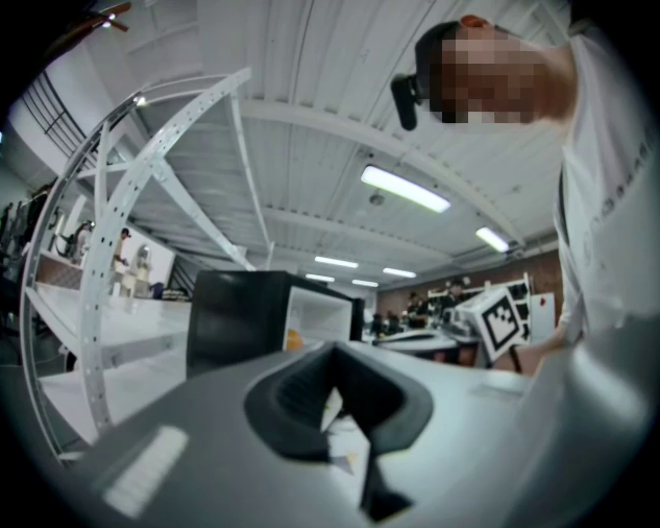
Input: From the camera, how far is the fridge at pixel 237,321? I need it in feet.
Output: 0.8 ft
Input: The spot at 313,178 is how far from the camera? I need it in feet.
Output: 6.8 ft
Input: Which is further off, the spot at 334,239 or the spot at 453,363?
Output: The spot at 334,239
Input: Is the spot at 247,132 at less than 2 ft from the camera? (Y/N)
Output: N
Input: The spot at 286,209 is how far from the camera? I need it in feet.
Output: 9.4 ft
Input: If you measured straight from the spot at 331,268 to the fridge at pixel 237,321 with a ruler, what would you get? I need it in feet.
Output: 15.3 ft
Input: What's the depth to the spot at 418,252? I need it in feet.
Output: 11.8 ft
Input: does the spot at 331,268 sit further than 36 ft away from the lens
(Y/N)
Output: N
